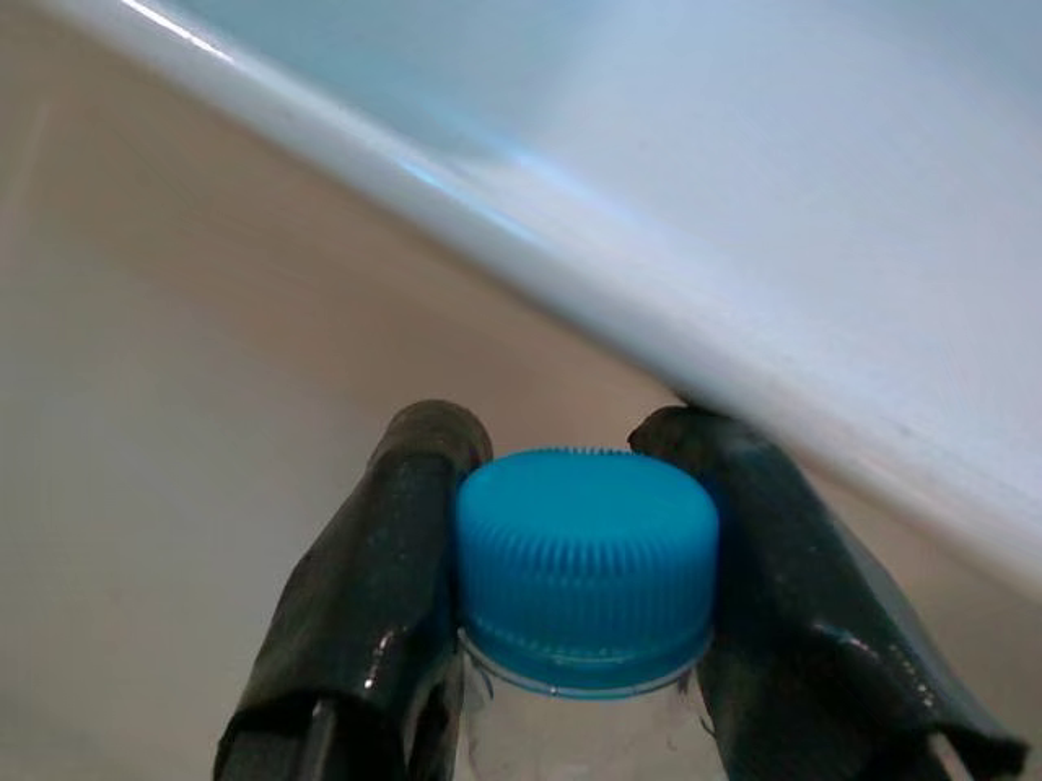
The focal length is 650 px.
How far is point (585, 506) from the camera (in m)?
0.067
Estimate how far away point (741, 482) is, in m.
0.071
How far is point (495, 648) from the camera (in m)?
0.065
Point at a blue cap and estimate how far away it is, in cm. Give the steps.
Pixel: (588, 549)
Endpoints: (457, 565), (713, 577)
Size in pixels = √((713 − 457)² + (577 − 565)²) = 256 px
True size ≈ 2.6 cm
Depth = focal length × true size ÷ size in pixels = 650 × 2.6 ÷ 256 = 6.6 cm
